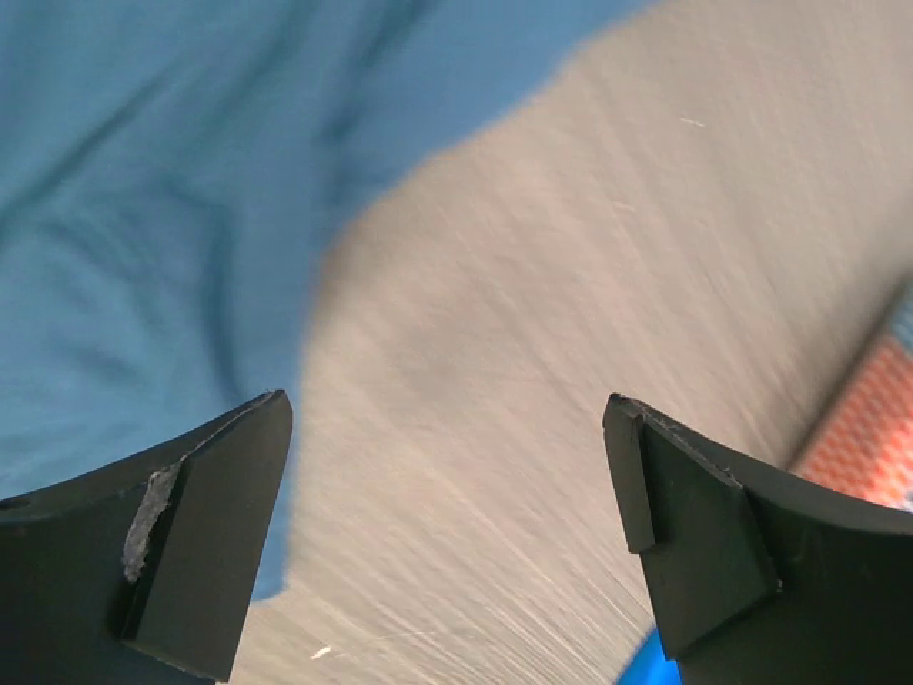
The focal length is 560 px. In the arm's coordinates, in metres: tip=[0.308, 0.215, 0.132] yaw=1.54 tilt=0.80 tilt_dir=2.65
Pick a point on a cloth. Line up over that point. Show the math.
Cloth: pixel (191, 146)
Going straight down, the gripper lands at: (347, 341)
Error right in the image ~ -0.058 m
Error up in the image ~ 0.077 m
Image right, in the arm's axes = (cos(yaw), sin(yaw)) = (cos(1.54), sin(1.54)) = (0.031, 1.000)
Image up, in the arm's axes = (-sin(yaw), cos(yaw)) = (-1.000, 0.031)
Move = error right * image right + error up * image up = -0.058 * (0.031, 1.000) + 0.077 * (-1.000, 0.031) = (-0.079, -0.056) m
New position = tip + move = (0.308, 0.215) + (-0.079, -0.056) = (0.229, 0.159) m
Length of the move = sqrt((-0.079)**2 + (-0.056)**2) = 0.097 m
Already lined up (within 0.02 m)? 0.097 >= 0.02, so no
